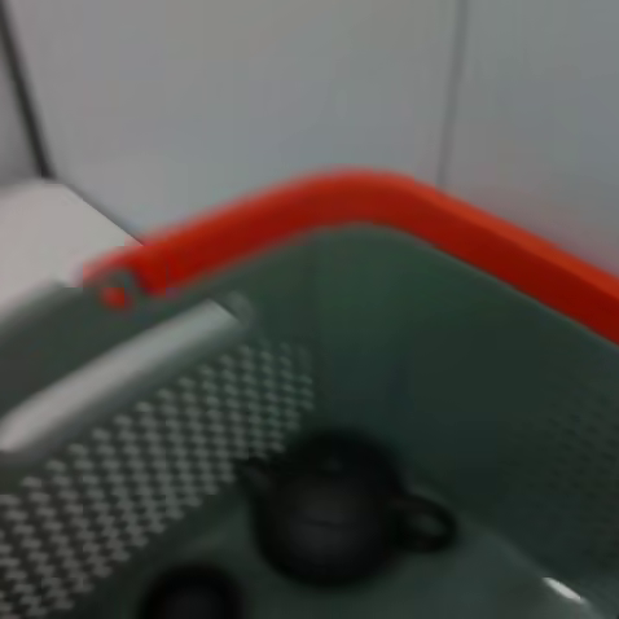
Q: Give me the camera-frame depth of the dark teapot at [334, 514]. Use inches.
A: Its depth is about 15.1 inches.
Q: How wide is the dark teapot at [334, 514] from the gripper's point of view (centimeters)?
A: The dark teapot at [334, 514]: about 7.7 centimeters.
